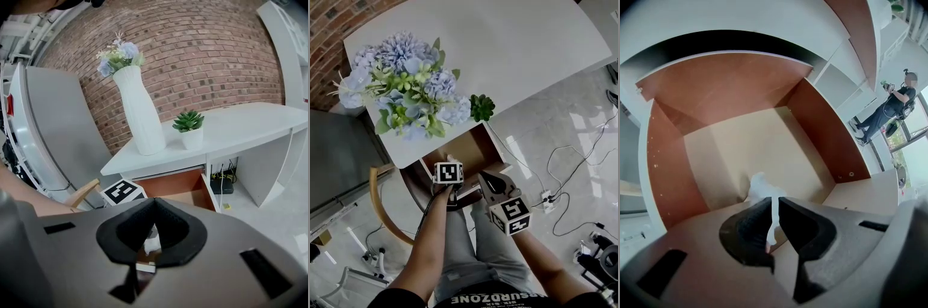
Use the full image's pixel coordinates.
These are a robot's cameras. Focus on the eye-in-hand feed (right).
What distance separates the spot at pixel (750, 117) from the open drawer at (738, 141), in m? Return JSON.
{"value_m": 0.069}
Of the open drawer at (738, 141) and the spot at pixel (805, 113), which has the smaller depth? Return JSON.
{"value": "open drawer at (738, 141)"}
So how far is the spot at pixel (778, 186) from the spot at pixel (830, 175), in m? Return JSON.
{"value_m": 0.160}
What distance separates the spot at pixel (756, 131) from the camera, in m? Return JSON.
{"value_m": 0.195}
